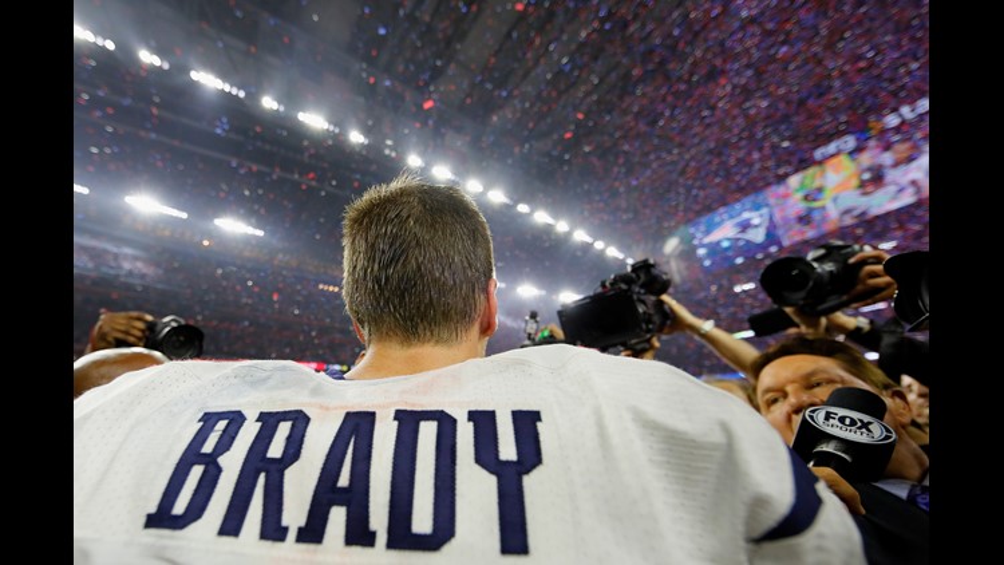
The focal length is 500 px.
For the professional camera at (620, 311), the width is 0.18 m.
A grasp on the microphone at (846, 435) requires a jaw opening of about 0.09 m.
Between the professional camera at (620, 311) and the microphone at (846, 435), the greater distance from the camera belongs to the professional camera.
